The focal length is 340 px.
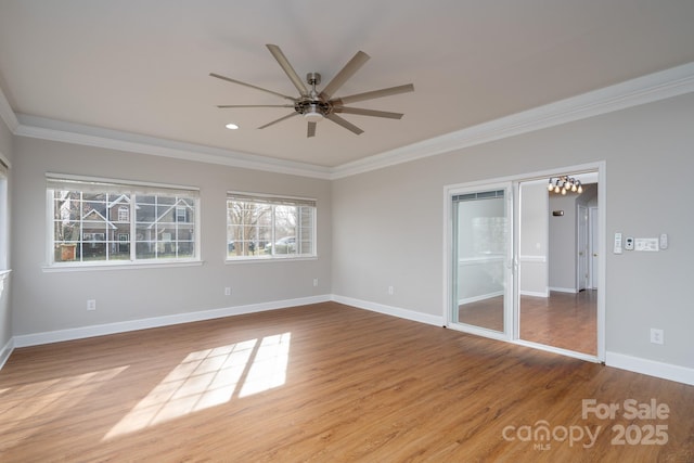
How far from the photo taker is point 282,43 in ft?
8.18

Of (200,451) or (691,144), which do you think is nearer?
(200,451)

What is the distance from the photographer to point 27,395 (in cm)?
279

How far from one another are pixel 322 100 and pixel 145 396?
110 inches

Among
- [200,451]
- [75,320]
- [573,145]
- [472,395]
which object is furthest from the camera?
[75,320]

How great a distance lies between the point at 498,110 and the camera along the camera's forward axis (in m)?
3.76

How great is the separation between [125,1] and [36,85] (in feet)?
6.25

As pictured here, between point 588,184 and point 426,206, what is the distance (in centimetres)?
515

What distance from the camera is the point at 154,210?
4.95m

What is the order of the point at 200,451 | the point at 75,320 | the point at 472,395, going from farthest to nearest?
1. the point at 75,320
2. the point at 472,395
3. the point at 200,451

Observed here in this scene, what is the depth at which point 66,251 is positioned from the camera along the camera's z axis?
14.1 feet

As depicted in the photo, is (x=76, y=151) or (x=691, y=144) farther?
(x=76, y=151)

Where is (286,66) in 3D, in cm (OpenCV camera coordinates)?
(-40, -109, 224)

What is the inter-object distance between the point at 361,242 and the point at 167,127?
3532 mm

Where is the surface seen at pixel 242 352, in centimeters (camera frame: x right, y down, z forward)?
(-117, 135, 377)

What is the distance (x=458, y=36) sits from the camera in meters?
2.40

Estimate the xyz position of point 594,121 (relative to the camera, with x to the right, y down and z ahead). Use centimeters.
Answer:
(251, -111, 342)

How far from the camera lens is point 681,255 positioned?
9.67 ft

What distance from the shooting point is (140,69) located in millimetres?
2867

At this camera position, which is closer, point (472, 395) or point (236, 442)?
point (236, 442)

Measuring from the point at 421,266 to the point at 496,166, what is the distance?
1774 mm

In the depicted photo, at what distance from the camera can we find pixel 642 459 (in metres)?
2.00

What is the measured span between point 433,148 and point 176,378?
420 cm
